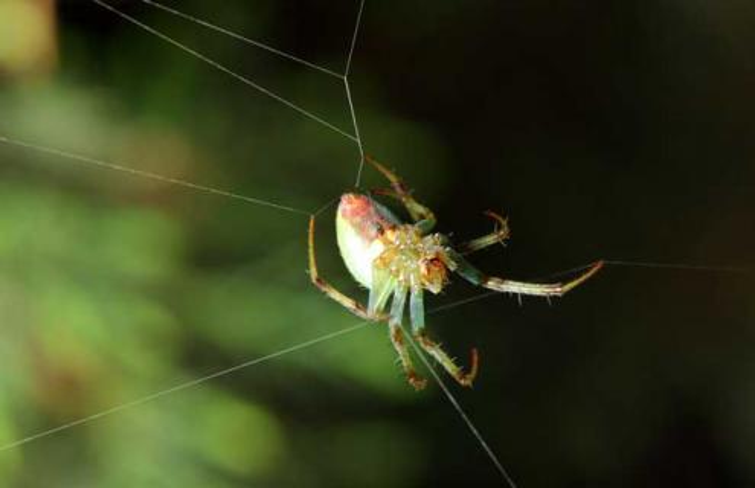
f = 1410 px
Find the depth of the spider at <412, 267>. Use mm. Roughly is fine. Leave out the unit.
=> 89
